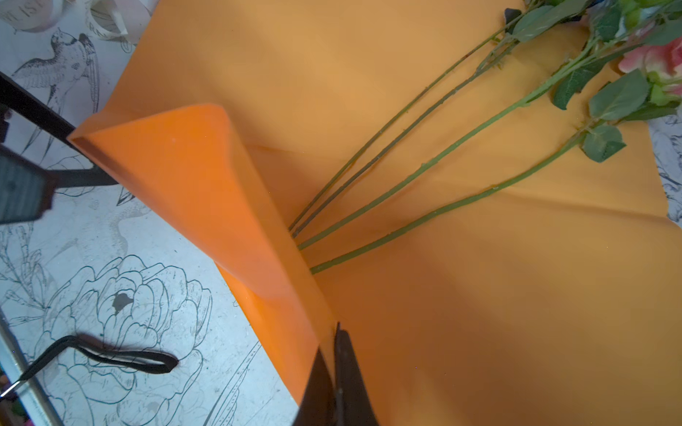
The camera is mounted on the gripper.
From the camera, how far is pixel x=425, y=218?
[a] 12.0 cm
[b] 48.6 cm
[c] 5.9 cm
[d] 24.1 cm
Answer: d
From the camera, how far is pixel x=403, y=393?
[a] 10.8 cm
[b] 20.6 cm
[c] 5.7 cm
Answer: b
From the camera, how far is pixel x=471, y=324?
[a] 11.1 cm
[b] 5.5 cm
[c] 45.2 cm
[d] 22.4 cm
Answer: d
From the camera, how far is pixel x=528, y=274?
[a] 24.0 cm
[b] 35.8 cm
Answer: a
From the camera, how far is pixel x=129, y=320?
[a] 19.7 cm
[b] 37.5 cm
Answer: a
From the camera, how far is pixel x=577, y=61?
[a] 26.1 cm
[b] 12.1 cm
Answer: a
